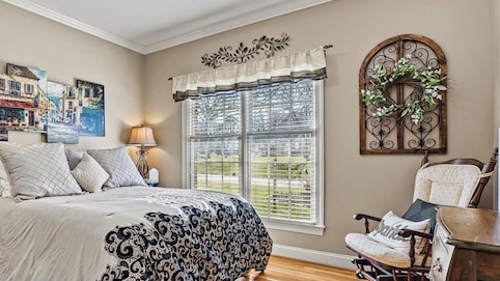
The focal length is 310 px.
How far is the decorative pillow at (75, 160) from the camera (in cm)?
327.0
